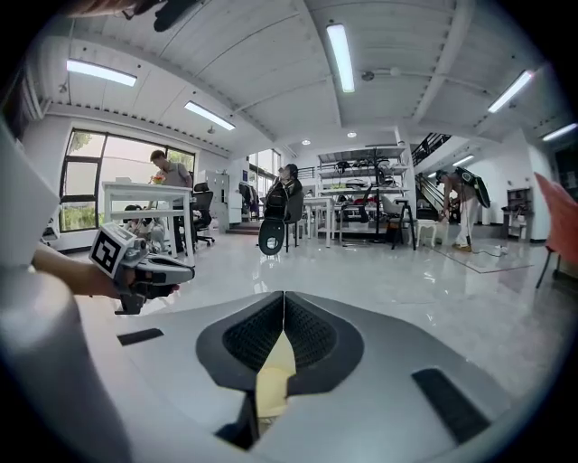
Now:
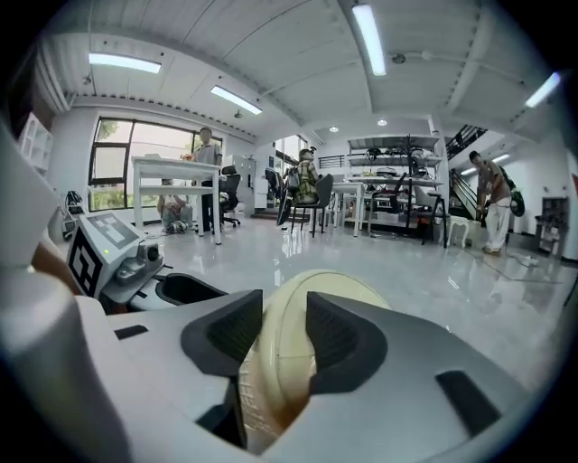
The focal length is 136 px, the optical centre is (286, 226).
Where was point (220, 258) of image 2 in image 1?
[195, 279]
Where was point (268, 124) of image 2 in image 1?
[241, 139]
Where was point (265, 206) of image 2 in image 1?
[239, 221]
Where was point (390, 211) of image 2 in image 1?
[360, 220]
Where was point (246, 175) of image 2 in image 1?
[219, 191]
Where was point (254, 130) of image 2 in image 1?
[227, 145]
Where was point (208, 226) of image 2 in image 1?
[181, 247]
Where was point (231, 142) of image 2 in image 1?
[204, 157]
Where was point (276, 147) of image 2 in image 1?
[250, 161]
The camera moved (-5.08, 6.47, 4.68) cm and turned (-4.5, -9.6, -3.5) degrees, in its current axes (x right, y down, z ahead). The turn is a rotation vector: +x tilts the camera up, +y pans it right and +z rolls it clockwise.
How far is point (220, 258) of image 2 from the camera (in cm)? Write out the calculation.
In image 1: (195, 279)
Lens distortion: too large to triangulate
Depth ~ 99.7 cm
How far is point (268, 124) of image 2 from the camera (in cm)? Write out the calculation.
In image 1: (241, 139)
Lens distortion: too large to triangulate
Depth ~ 353.8 cm
